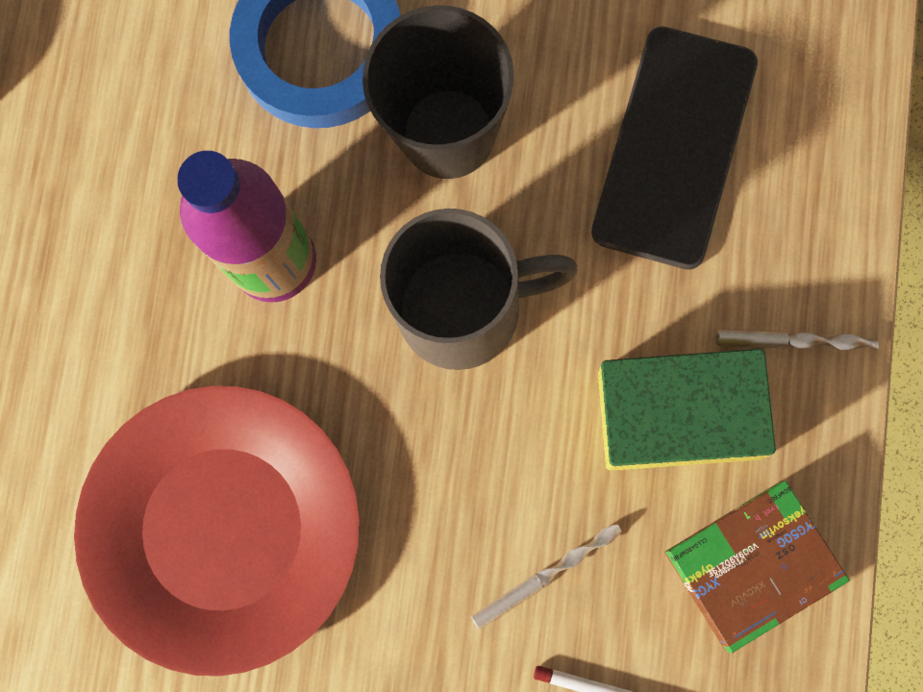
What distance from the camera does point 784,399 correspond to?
0.81 m

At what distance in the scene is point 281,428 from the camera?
2.668 feet

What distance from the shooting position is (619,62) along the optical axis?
0.86 metres

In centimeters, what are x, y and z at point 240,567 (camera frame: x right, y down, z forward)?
(-13.7, 13.8, 81.0)

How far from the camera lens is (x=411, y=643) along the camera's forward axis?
2.627 feet

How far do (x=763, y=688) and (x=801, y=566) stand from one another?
0.08 meters

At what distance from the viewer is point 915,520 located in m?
1.39

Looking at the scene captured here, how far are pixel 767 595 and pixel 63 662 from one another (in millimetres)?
433

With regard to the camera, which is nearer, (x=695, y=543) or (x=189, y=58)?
(x=695, y=543)

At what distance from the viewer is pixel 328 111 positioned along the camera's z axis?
83.6cm

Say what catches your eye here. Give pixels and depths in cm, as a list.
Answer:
- mug [461,286]: 83.3 cm

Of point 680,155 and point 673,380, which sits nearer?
point 673,380

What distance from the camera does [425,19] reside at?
2.530 feet

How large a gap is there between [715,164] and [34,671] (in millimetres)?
534

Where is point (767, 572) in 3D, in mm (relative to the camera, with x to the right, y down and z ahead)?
(181, 134, 770)

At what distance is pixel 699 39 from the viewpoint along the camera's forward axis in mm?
848

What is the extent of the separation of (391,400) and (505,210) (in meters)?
0.14

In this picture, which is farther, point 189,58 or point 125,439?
point 189,58
